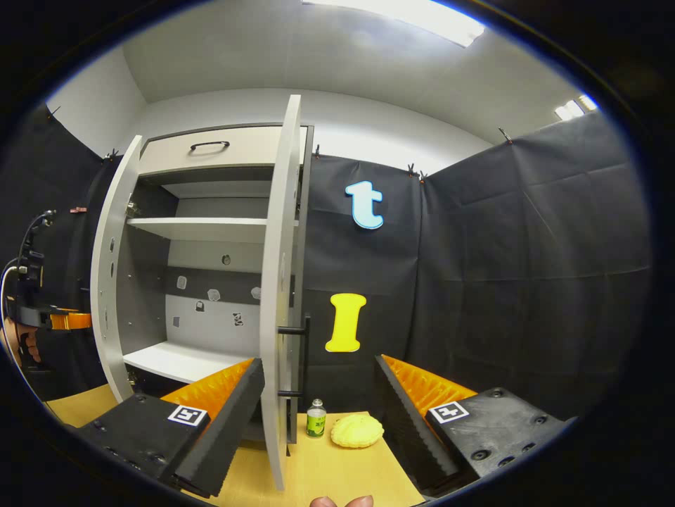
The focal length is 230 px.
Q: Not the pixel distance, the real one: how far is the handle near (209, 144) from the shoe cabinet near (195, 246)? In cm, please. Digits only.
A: 38.6
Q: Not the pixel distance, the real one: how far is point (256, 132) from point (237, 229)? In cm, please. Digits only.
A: 28.0
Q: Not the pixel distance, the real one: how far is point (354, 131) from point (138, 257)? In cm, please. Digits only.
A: 154.2
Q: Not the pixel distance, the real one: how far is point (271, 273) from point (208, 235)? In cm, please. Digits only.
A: 45.9
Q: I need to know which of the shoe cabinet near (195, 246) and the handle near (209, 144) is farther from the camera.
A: shoe cabinet
